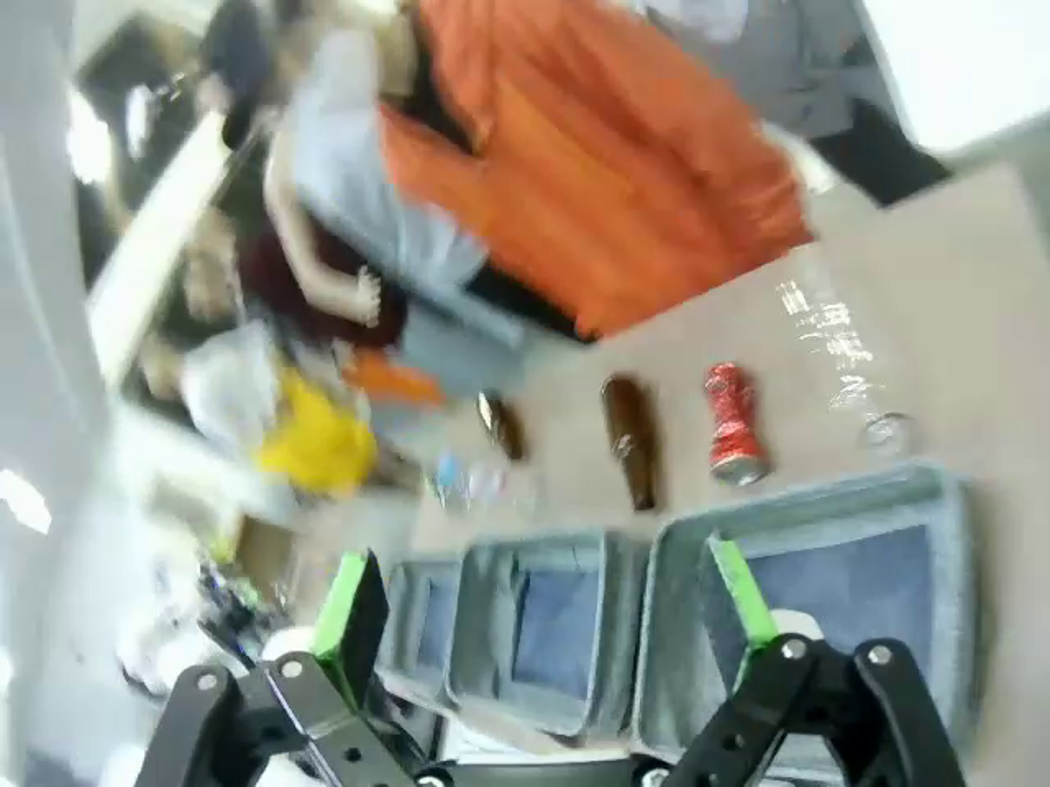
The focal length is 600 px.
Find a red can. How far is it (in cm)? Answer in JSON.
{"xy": [739, 454], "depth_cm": 55.5}
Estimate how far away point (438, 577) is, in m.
1.048
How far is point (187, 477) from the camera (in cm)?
374.9
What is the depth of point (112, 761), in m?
2.929
